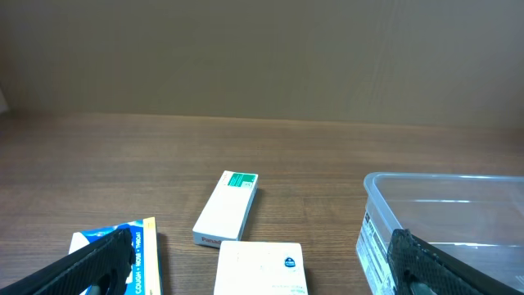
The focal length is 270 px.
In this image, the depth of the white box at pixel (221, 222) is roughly 300 millimeters.
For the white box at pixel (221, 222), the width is 53 millimeters.
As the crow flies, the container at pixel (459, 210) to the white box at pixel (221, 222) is 270 millimeters.
